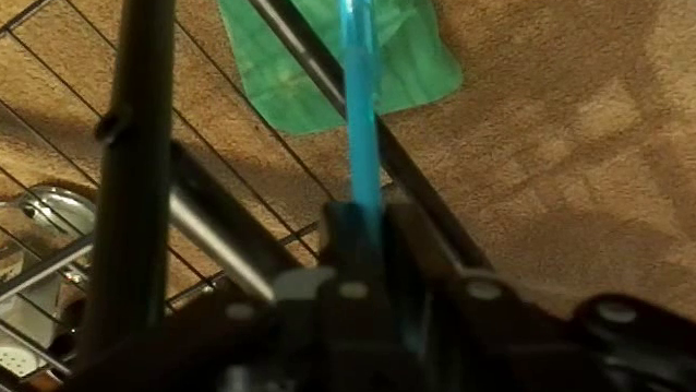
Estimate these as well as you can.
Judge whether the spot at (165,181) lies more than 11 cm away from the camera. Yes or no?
yes
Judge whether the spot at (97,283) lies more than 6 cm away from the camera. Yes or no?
yes
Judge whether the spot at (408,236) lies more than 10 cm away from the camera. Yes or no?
yes
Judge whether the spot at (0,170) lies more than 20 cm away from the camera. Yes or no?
yes
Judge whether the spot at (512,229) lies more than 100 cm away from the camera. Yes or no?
no
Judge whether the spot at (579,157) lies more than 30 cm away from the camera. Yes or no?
yes
